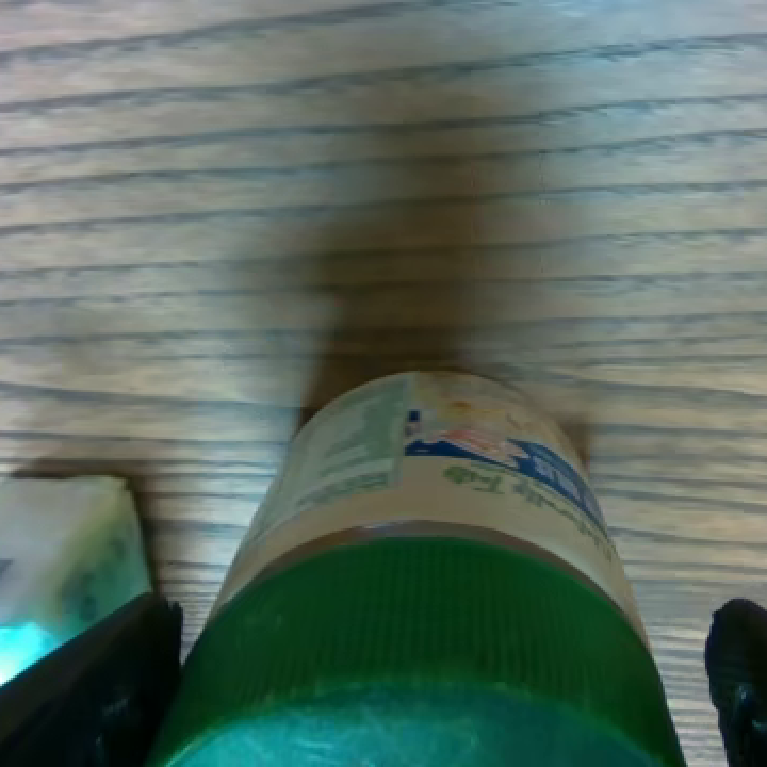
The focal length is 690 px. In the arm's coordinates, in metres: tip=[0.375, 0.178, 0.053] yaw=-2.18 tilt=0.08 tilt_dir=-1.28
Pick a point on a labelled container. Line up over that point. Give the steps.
Labelled container: pixel (425, 638)
Going straight down, the gripper lands at: (453, 445)
Error right in the picture ≈ -0.005 m
Error up in the picture ≈ 0.016 m (as if seen from straight overhead; perspective puts the point's pixel below the landing spot)
Picture right, in the arm's axes = (cos(yaw), sin(yaw)) = (cos(-2.18), sin(-2.18)) = (-0.572, -0.820)
Picture up, in the arm's axes = (-sin(yaw), cos(yaw)) = (0.820, -0.572)
Move = error right * picture right + error up * picture up = -0.005 * (-0.572, -0.820) + 0.016 * (0.820, -0.572) = (0.016, -0.005) m
New position = tip + move = (0.375, 0.178) + (0.016, -0.005) = (0.391, 0.173) m
Distance to move = sqrt(0.016^2 + (-0.005)^2) = 0.017 m
Lined up to begin with (within 0.02 m)? 0.017 < 0.02, so yes
